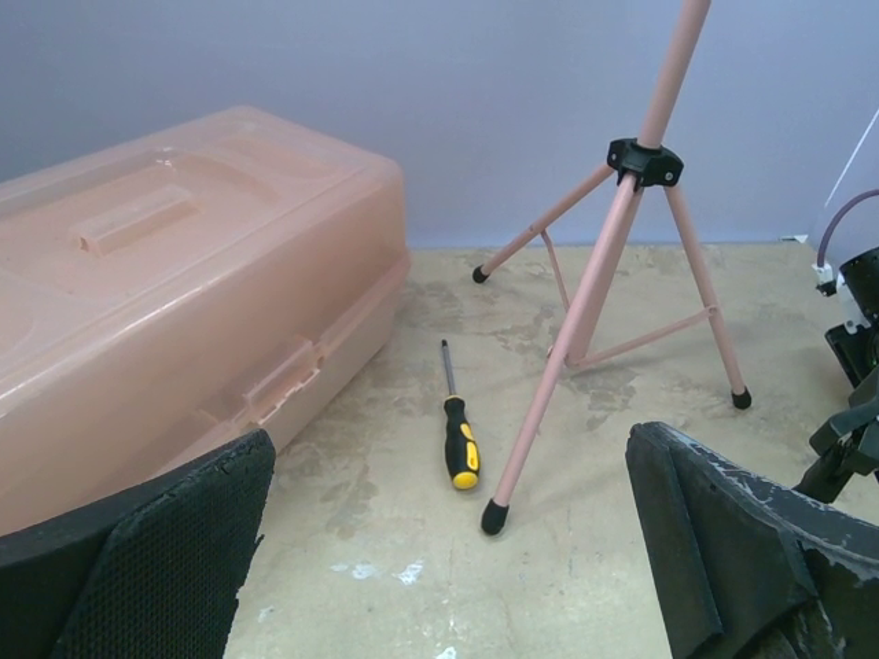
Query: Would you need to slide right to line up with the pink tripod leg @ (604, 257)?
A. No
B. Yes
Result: B.
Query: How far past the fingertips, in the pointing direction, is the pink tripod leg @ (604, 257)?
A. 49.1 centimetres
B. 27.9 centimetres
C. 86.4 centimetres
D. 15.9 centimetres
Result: B.
